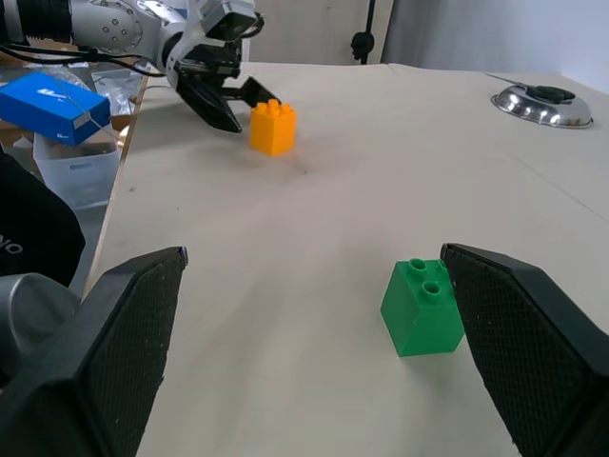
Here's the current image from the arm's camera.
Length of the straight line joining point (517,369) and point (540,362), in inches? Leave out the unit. 0.3
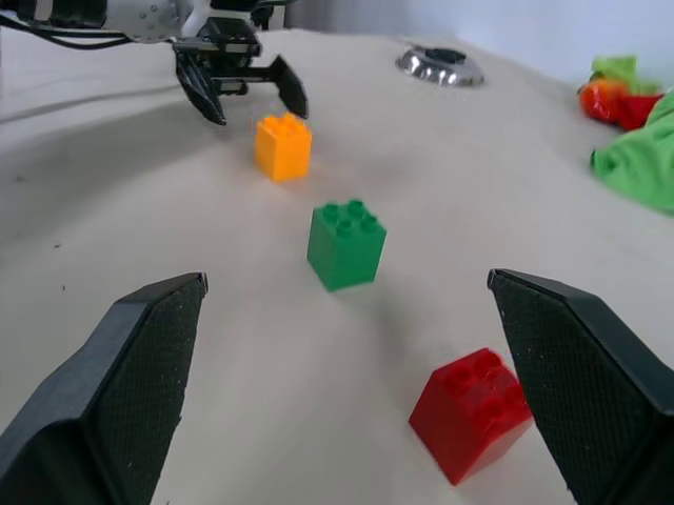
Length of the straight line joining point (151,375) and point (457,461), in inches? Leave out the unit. 5.1
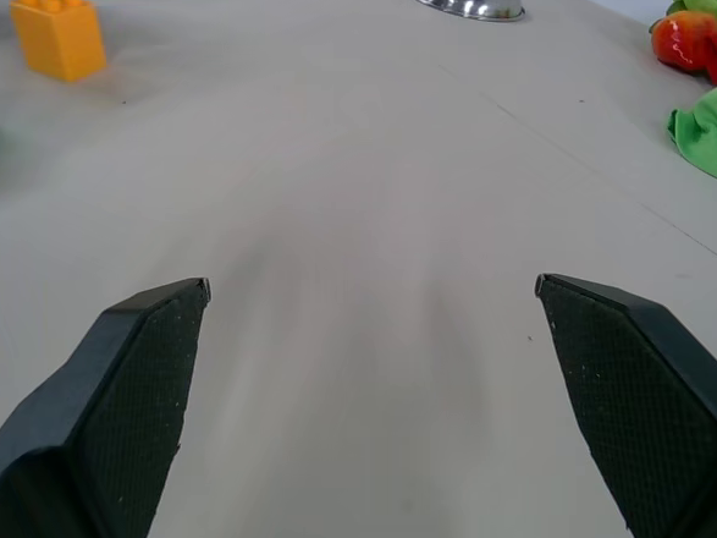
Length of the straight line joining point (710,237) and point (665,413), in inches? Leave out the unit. 9.9
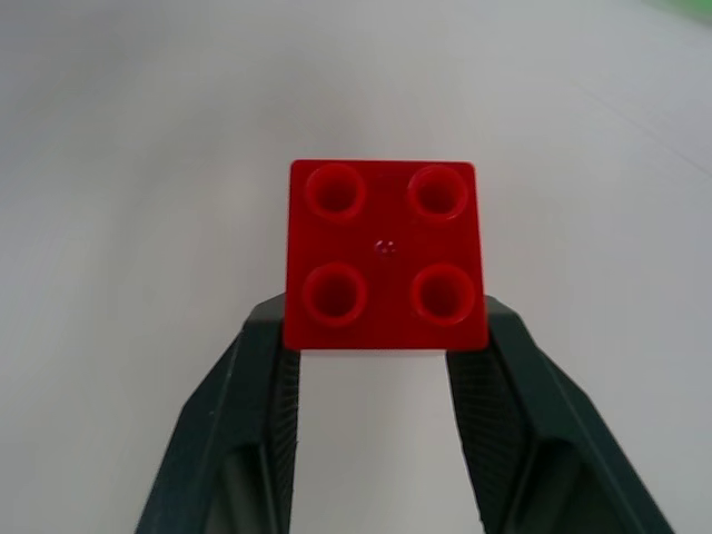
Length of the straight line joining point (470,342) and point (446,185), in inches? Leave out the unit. 1.0
